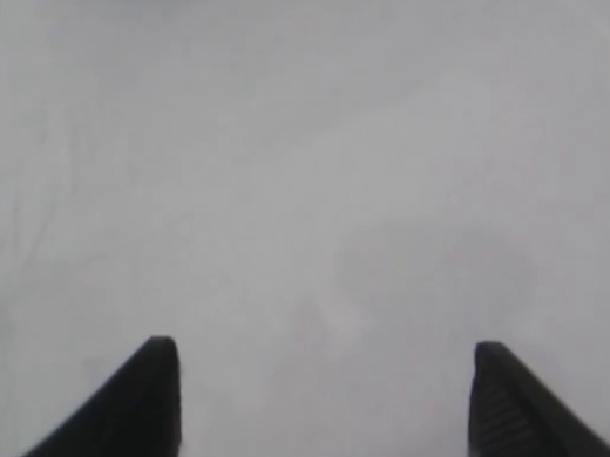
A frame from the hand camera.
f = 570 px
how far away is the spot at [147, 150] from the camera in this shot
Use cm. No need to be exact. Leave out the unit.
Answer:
36
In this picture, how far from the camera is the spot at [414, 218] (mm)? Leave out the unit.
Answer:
305
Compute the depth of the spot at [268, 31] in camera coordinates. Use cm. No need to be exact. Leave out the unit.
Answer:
43
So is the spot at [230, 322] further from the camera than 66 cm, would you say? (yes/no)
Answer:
No
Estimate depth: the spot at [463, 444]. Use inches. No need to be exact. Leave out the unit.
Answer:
9
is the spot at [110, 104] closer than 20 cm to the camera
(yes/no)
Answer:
No
